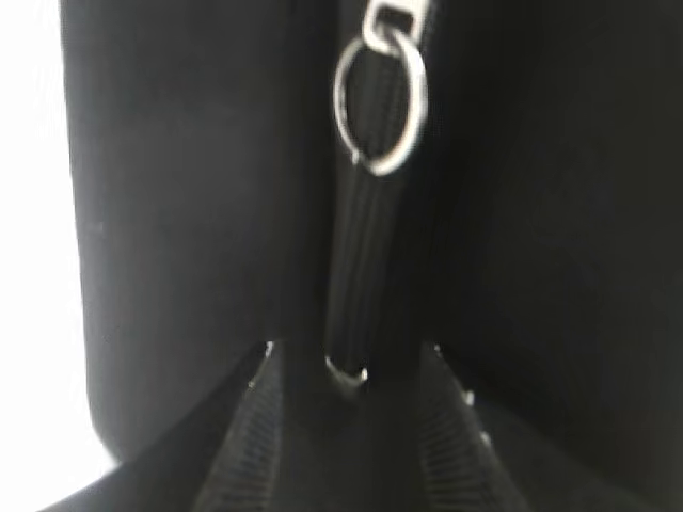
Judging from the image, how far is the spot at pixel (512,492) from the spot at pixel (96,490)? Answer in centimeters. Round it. 5 centimeters
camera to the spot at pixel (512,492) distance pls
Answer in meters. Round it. 0.07 meters
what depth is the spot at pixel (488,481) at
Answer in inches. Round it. 3 inches
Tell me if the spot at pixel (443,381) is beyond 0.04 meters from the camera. yes
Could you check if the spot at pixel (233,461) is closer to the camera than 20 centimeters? yes
